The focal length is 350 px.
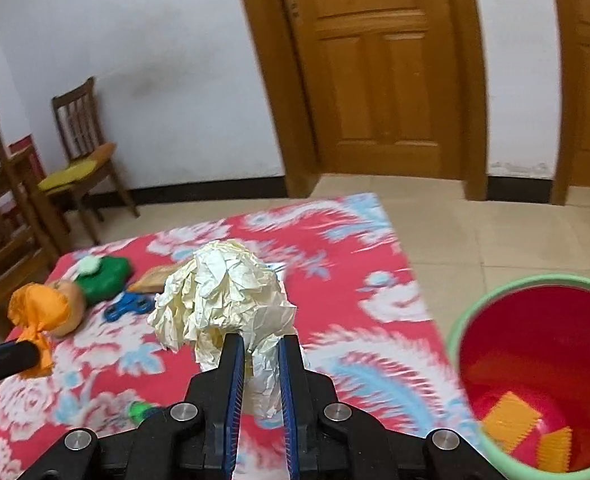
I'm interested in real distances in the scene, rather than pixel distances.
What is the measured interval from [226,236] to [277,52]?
127.4 cm

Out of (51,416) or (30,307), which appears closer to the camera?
(30,307)

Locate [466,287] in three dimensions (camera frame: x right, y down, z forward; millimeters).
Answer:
(576, 151, 1056)

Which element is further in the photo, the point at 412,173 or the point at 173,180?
the point at 173,180

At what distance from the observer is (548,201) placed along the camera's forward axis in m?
1.321

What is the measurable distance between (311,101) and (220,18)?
0.643m

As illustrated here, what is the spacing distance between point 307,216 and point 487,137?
3.971 ft

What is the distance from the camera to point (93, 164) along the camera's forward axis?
5.231 feet

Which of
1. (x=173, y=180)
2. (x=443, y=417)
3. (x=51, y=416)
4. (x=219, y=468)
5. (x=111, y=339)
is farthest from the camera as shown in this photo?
(x=173, y=180)

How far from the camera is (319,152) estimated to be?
6.200ft

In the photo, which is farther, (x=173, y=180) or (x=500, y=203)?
(x=173, y=180)

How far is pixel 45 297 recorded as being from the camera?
183 mm

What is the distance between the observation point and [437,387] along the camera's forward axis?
236mm

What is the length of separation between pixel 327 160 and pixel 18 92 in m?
2.385

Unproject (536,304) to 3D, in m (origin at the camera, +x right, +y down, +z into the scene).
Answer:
(0.290, 0.072, 0.337)

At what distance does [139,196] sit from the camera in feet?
6.970

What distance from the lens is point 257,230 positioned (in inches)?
19.29

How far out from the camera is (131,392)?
0.282m

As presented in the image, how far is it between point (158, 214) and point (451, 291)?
164.4 centimetres

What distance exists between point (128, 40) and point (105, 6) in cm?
27.5

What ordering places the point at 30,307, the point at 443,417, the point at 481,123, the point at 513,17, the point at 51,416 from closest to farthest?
the point at 30,307
the point at 443,417
the point at 51,416
the point at 513,17
the point at 481,123

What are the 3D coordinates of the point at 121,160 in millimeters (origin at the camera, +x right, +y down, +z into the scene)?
(-1087, -517, 1976)

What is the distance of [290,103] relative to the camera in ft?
5.228
